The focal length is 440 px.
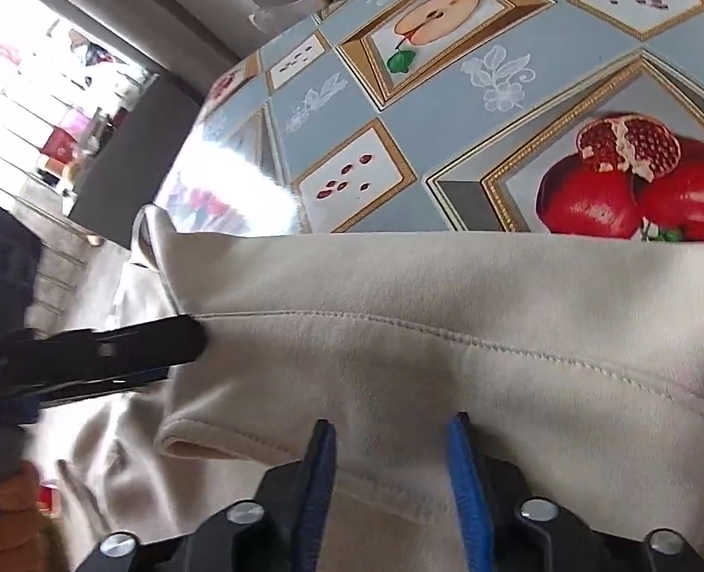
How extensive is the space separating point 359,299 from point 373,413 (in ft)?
0.124

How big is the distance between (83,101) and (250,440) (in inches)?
61.46

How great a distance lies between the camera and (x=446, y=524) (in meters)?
0.115

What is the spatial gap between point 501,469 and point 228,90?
465 mm

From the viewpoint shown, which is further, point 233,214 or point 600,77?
point 233,214

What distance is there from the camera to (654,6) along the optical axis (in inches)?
6.31

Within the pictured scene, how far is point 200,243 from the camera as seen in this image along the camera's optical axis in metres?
0.204

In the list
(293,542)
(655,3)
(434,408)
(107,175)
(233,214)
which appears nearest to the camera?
(293,542)

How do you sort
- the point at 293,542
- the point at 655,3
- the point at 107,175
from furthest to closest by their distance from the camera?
1. the point at 107,175
2. the point at 655,3
3. the point at 293,542

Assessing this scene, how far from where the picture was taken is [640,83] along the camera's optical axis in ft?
0.493

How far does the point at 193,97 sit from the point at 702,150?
1543mm

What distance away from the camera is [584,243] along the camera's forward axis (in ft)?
0.393

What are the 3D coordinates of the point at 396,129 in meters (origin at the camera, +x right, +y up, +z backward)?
(0.023, 0.088, -0.230)

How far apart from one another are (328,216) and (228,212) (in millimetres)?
105

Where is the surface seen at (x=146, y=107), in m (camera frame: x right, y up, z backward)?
(-0.673, 0.586, -1.219)

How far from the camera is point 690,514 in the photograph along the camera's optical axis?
70 mm

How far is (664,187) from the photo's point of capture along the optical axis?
0.420 ft

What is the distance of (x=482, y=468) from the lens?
0.088m

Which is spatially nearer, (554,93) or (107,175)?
(554,93)

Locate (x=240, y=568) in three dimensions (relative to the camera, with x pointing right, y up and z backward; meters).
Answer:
(-0.020, -0.048, -0.062)

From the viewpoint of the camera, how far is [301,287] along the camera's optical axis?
16.2 centimetres

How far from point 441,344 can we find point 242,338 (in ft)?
0.248

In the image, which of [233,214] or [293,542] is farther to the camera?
[233,214]
